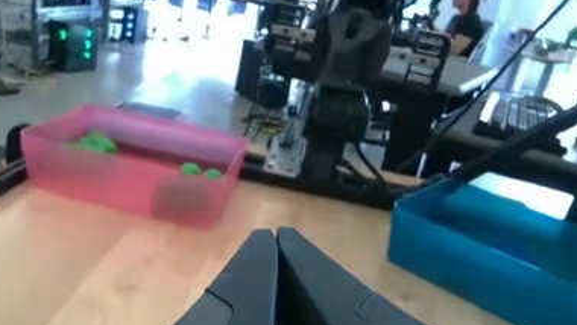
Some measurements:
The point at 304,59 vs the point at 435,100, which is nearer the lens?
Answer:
the point at 304,59
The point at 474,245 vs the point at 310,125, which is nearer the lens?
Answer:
the point at 474,245
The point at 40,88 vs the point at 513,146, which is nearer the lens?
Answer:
the point at 513,146
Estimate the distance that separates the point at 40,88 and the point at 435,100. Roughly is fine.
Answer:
375 cm
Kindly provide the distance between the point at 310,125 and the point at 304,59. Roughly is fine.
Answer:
19 cm
